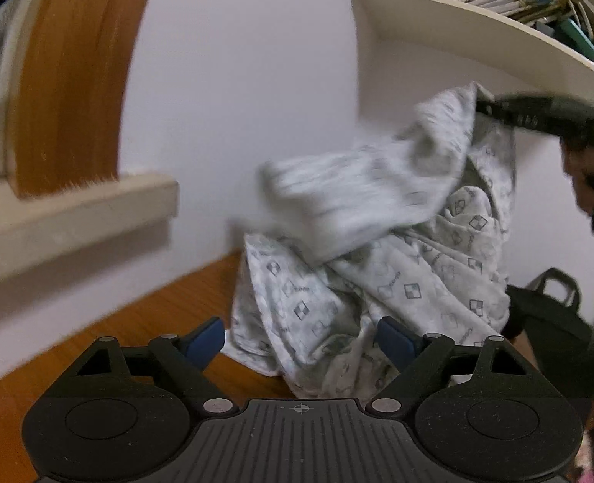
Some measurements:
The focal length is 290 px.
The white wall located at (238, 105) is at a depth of 277 millimeters.
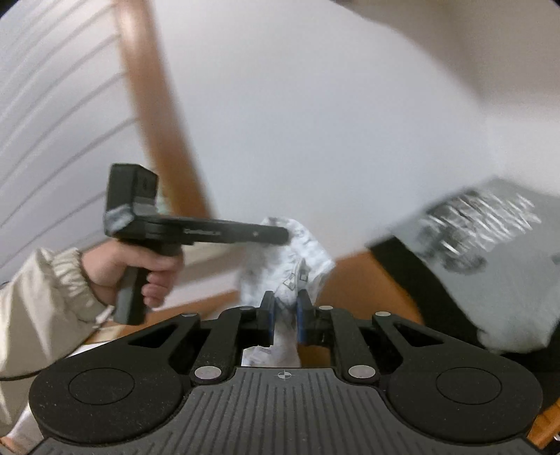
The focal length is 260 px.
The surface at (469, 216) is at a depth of 324 millimeters.
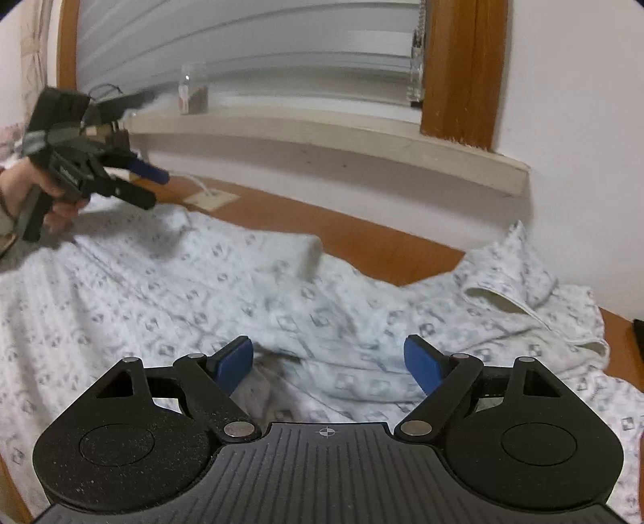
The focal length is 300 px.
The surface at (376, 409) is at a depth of 140 millimeters.
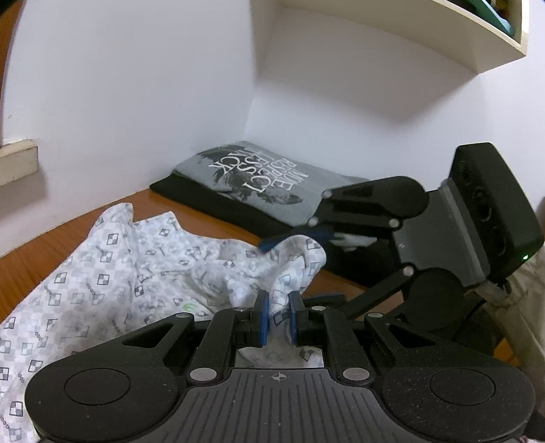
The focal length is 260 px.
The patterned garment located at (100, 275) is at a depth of 167 millimeters.
